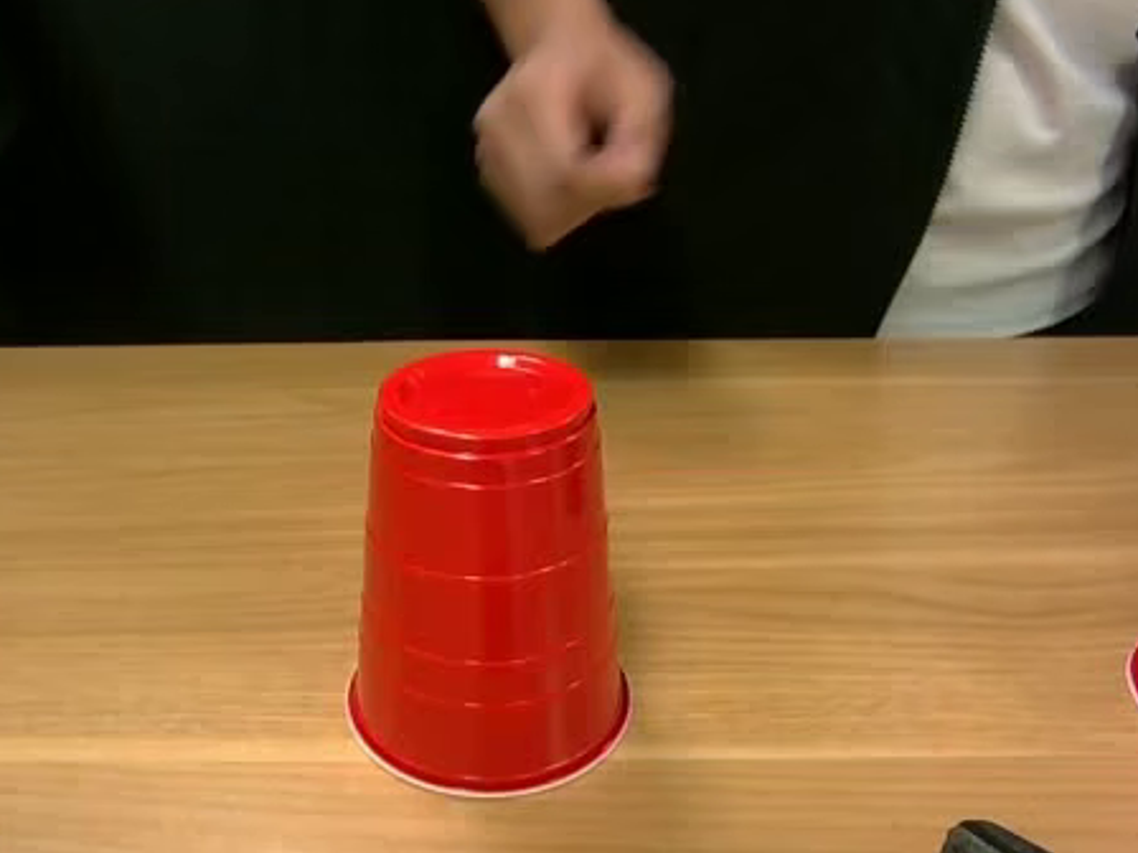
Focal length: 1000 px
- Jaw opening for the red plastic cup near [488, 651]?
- ~6.9 centimeters.
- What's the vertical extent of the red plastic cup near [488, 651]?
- ~11.6 centimeters.
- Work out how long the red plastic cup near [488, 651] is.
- ~13.0 centimeters.
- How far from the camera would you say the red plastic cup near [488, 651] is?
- ~27.0 centimeters.
